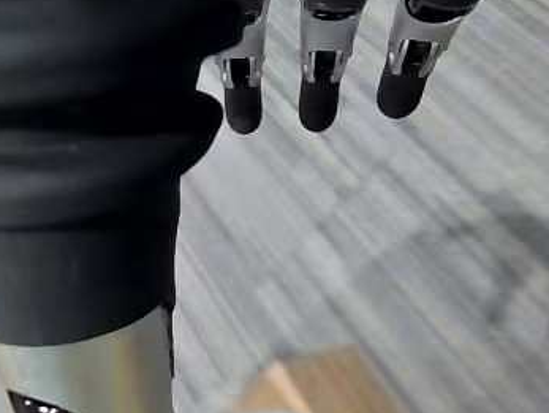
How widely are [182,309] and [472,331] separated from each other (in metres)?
0.414

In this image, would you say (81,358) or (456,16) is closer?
(81,358)

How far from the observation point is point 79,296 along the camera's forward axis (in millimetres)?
62

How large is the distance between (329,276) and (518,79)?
1.014ft

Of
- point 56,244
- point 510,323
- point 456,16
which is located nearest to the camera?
point 56,244

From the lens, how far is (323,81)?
0.170 m

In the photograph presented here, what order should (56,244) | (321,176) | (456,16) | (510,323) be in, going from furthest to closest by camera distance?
(321,176)
(510,323)
(456,16)
(56,244)

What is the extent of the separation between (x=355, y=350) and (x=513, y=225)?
0.765 ft

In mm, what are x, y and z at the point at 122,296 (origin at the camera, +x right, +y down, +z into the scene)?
(-21, 13, 66)

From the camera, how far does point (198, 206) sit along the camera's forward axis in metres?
0.743

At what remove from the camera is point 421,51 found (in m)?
0.145

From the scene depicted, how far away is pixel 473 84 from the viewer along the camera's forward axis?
572mm

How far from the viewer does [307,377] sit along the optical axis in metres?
0.598

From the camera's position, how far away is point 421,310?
57.0 cm

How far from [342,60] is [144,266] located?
12.8 centimetres

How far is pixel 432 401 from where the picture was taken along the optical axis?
0.552 metres

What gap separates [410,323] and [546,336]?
0.449 feet

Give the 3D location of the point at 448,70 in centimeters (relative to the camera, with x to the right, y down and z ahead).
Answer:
(20.3, -15.9, 58.7)

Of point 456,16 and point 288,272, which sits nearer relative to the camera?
point 456,16

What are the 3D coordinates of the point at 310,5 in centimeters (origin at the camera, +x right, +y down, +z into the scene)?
(1.0, -5.5, 13.7)

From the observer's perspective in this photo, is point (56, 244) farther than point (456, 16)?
No

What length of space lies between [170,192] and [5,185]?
0.021 metres

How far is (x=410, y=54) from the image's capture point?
148mm
